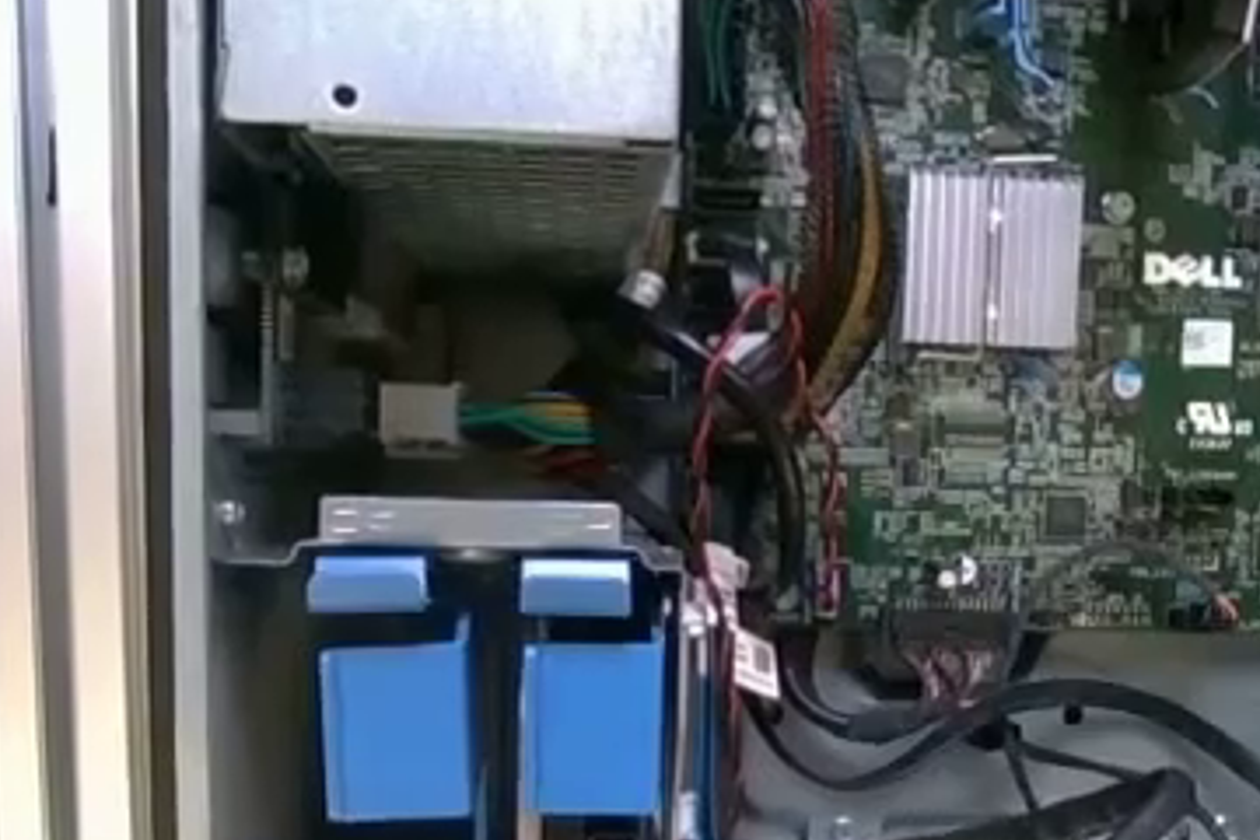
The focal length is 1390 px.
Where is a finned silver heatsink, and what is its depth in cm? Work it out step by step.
Pixel: (988, 281)
Opposite edges: (990, 349), (996, 167)
Span in the image = √((996 - 990)² + (349 - 167)²) = 182 px
True span ≈ 4.4 cm
Depth = focal length · true span / span in the image = 1390 · 4.4 / 182 = 33.6 cm
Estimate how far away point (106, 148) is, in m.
0.34
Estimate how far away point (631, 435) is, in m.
0.28
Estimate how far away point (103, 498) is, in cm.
34.9
